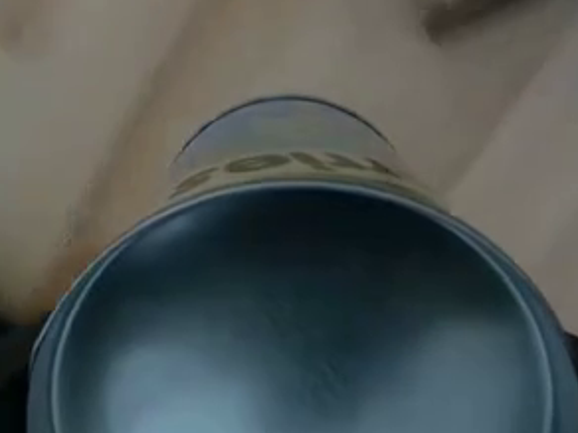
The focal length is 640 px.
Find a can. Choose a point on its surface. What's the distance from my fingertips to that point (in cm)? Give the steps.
Where the fingertips would meet: at (293, 341), depth ≈ 11.0 cm
Can: at (305, 400), depth ≈ 8.4 cm
Forward = object depth - fingertip depth = 8.4 - 11.0 = -2.6 cm
Right of the fingertips ≈ -0.1 cm
Down from the fingertips ≈ 0.3 cm
Distance = √(forward² + right² + down²) = √((-2.6)² + (-0.1)² + 0.3²) = 2.6 cm
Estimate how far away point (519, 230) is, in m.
0.265
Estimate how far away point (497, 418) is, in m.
0.081
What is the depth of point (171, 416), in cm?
8.4
